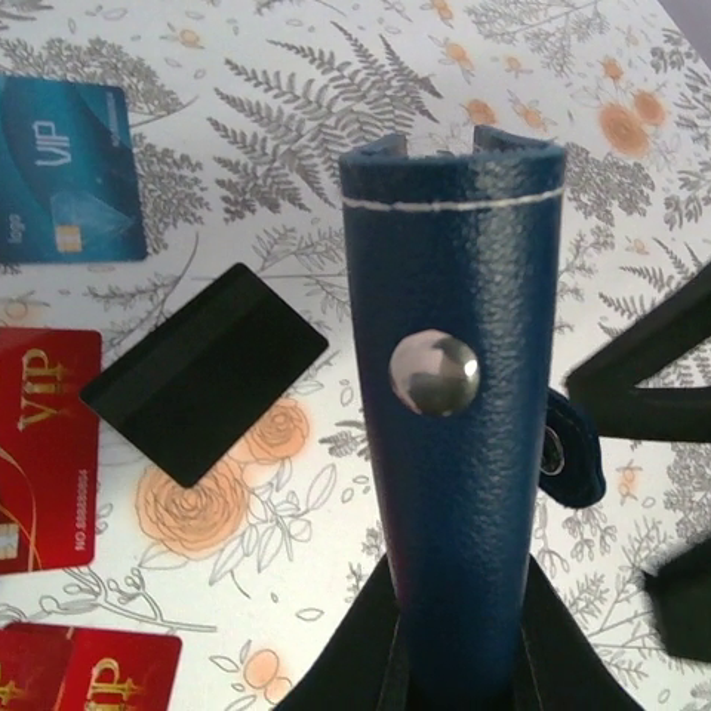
In a NumPy image array indexed as img[row, col] with row 0 at the top, is the row index of the red card at (9, 445) smaller than that of the blue card at (59, 166)?
[1] yes [2] no

[2] no

If a waterline drawn on the image rose steadily from its bottom edge, which of the blue card at (59, 166) or the black card at (205, 371) would it reach last?
[1] the blue card [2] the black card

[1] the blue card

If your gaze crosses the photo side to side and lands on the blue card at (59, 166) earlier than the black card at (205, 371), which edge is it heading toward, right or left?
[1] left [2] right

[2] right

To get the red card at (9, 445) out of the picture by the longest sideways route, do I slide it left or right?
[1] right [2] left

[1] right

If you extend the line from the blue card at (59, 166) through the black card at (205, 371) beyond the black card at (205, 371), does it keep heading left or right horizontally?
[1] right [2] left

[1] right

